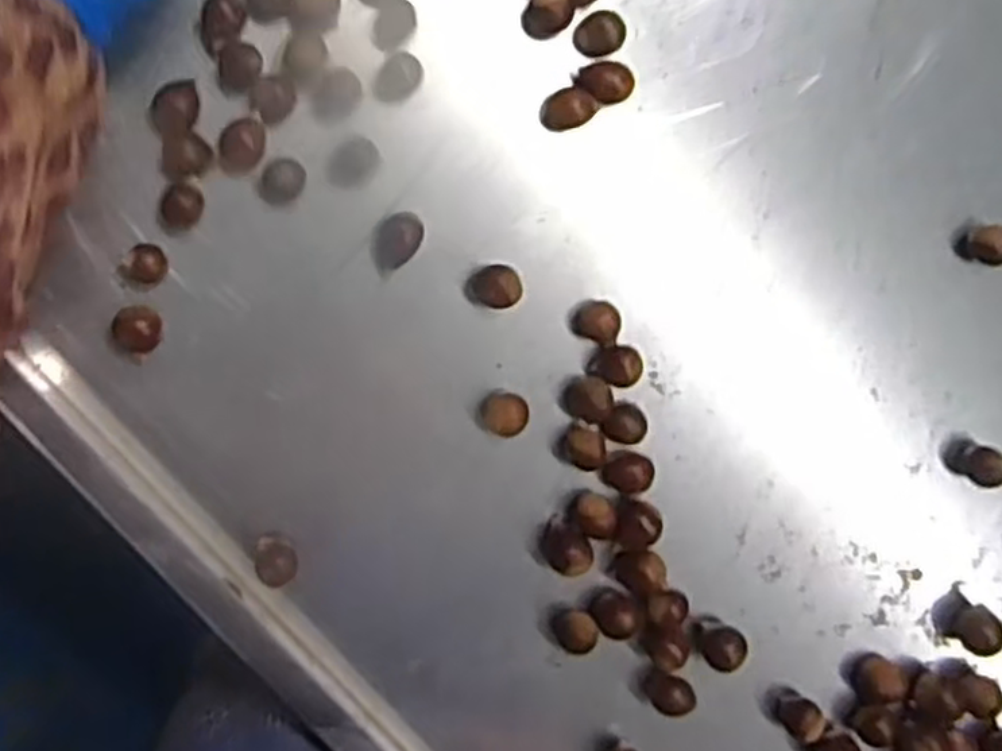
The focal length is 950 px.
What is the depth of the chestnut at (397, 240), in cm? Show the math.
Edge pixels: (397, 212), (397, 271)
Actual span ≈ 2.9 cm
Span in the image = 271 − 212 = 59 px
Depth = focal length × actual span ÷ span in the image = 950 × 2.9 ÷ 59 = 46.7 cm
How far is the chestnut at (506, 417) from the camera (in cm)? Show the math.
Edge pixels: (477, 415), (529, 415)
Actual span ≈ 2.6 cm
Span in the image = 529 − 477 = 52 px
Depth = focal length × actual span ÷ span in the image = 950 × 2.6 ÷ 52 = 47.5 cm
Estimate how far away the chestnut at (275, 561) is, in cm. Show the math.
Edge pixels: (275, 534), (275, 589)
Actual span ≈ 2.7 cm
Span in the image = 589 − 534 = 55 px
Depth = focal length × actual span ÷ span in the image = 950 × 2.7 ÷ 55 = 46.6 cm
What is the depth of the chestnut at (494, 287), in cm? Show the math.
Edge pixels: (464, 287), (523, 287)
Actual span ≈ 2.9 cm
Span in the image = 523 − 464 = 59 px
Depth = focal length × actual span ÷ span in the image = 950 × 2.9 ÷ 59 = 46.7 cm
